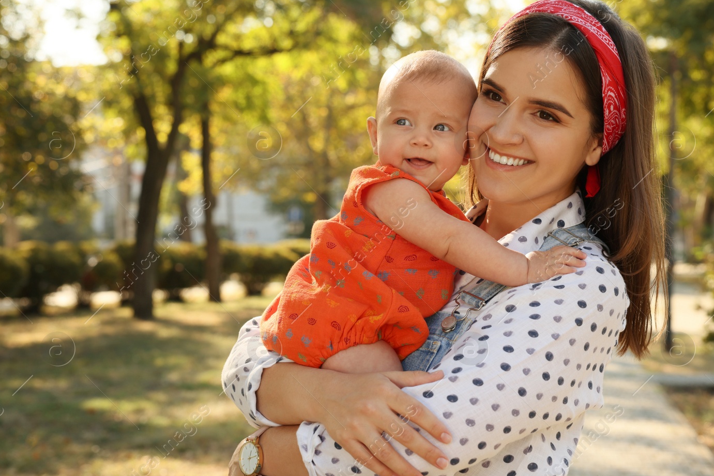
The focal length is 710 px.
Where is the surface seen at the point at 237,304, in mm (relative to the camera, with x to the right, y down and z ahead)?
(-3266, 1812, 19410)

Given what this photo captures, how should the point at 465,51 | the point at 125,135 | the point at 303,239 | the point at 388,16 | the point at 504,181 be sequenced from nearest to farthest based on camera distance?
the point at 504,181 < the point at 388,16 < the point at 125,135 < the point at 465,51 < the point at 303,239

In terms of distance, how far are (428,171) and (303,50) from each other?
1333cm

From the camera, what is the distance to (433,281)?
1.89 meters

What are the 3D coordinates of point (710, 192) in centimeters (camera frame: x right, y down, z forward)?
(1461, -188, 2905)

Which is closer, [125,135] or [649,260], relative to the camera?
[649,260]

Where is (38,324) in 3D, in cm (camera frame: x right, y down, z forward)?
(-657, 179, 1470)

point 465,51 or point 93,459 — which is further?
point 465,51

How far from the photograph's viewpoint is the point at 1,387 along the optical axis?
9264 millimetres

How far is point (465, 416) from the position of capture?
150cm

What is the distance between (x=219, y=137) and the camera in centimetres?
2335

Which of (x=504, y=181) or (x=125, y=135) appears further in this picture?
(x=125, y=135)

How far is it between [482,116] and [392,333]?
65 centimetres

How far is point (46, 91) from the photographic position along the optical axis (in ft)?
38.3

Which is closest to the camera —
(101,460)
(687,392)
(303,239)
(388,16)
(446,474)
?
(446,474)

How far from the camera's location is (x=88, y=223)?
121 ft

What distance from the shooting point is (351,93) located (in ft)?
84.6

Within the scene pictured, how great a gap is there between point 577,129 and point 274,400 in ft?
3.49

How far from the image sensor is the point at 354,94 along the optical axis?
84.3ft

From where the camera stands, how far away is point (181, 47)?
47.6 ft

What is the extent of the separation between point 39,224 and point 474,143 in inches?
1463

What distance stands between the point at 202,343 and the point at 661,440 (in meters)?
8.24

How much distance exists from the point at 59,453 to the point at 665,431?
6339 mm
